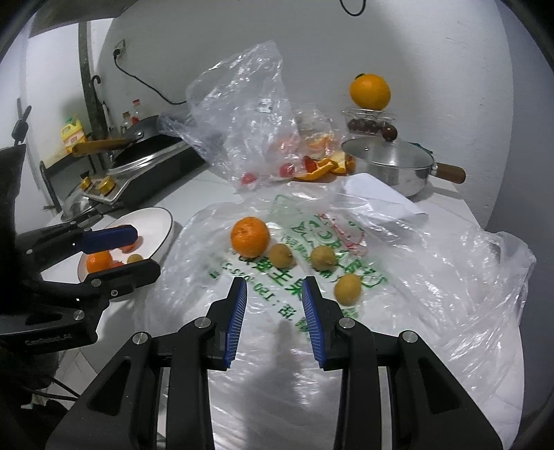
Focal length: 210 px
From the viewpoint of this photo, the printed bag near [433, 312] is 14.3 cm away.
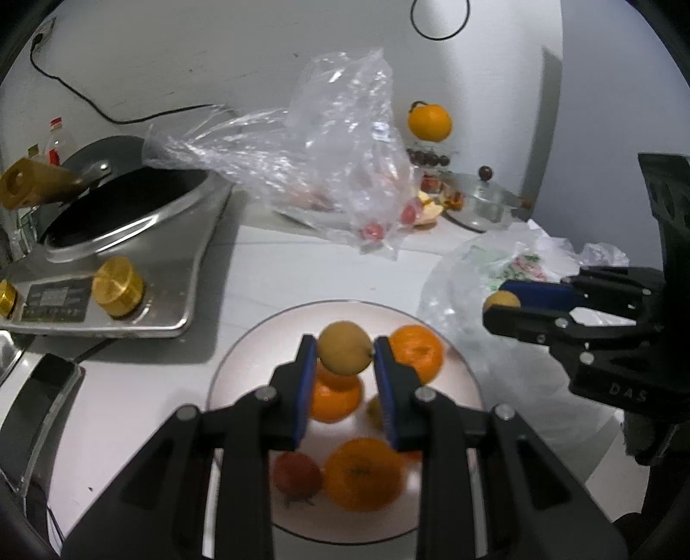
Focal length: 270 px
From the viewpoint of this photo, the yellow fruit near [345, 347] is 11.0 cm away.
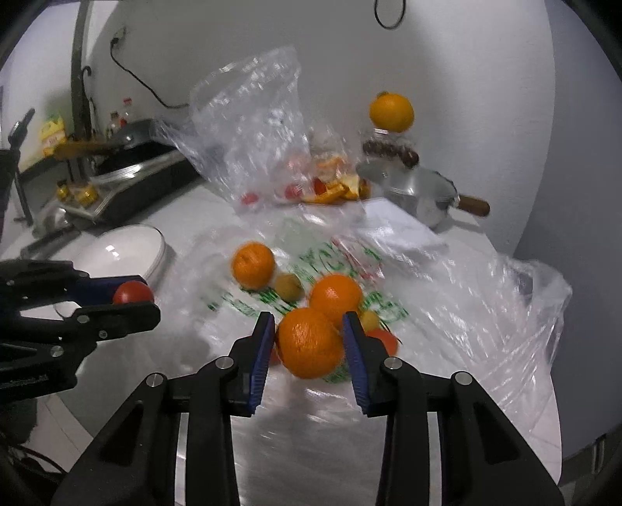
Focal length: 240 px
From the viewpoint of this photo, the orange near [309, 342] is 11.1 cm away.
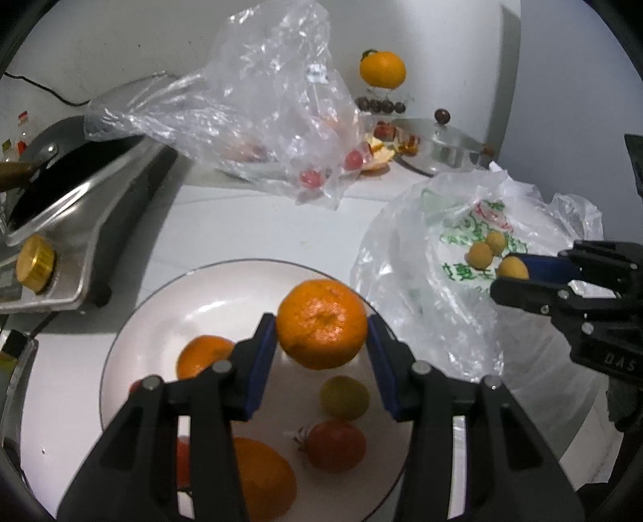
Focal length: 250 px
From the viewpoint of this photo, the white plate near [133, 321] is 12.1 cm away.
